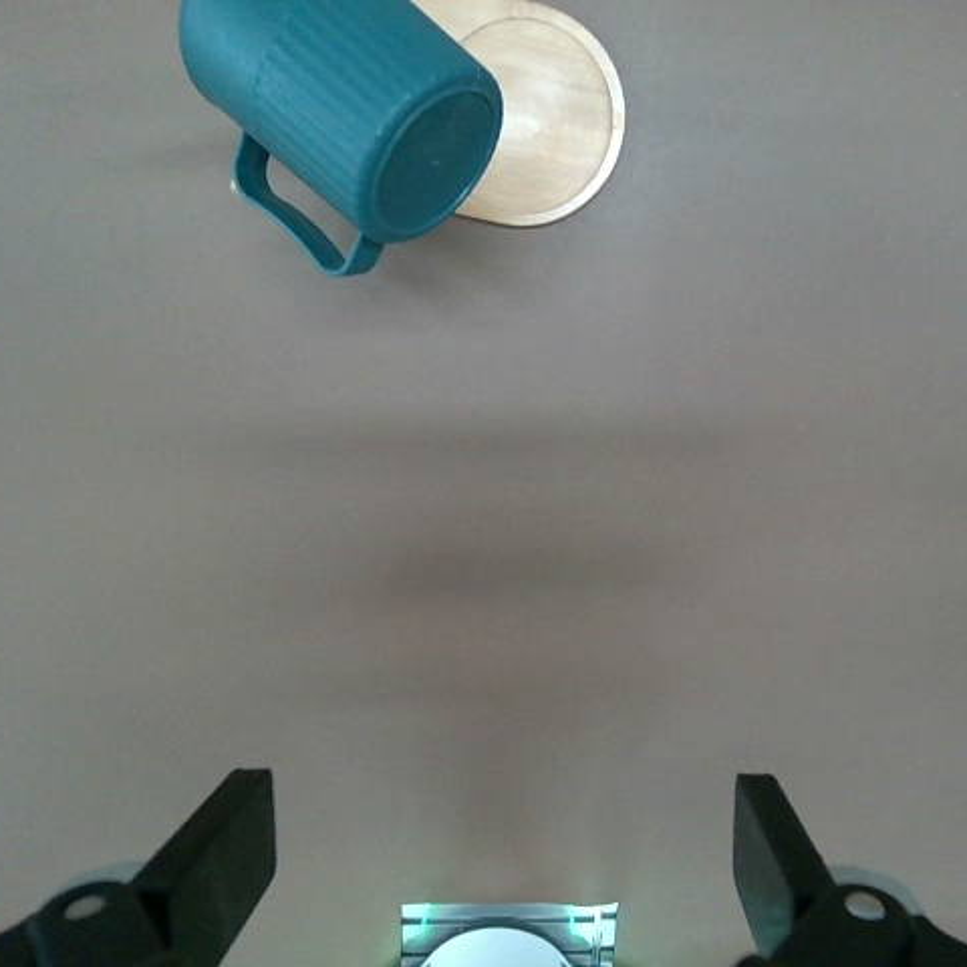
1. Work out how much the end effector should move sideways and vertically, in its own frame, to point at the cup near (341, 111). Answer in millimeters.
63 left and 182 up
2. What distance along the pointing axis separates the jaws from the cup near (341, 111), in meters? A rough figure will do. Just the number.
0.12
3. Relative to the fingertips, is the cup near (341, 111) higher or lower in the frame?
higher
